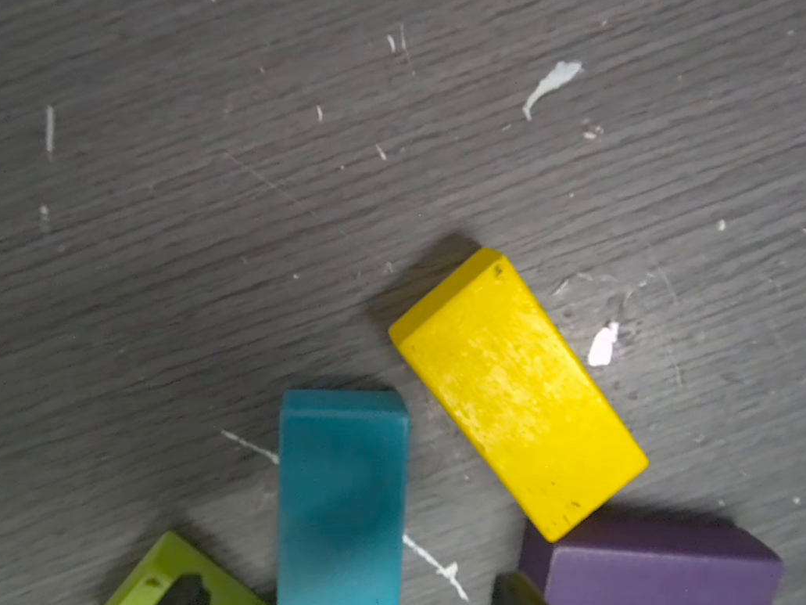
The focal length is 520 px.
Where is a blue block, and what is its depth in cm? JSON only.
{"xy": [344, 432], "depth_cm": 11.5}
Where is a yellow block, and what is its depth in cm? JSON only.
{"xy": [479, 340], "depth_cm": 11.3}
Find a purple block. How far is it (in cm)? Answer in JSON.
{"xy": [662, 592], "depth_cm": 12.8}
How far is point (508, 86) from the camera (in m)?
0.119
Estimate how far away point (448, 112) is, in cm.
11.9
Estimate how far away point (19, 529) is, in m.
0.131
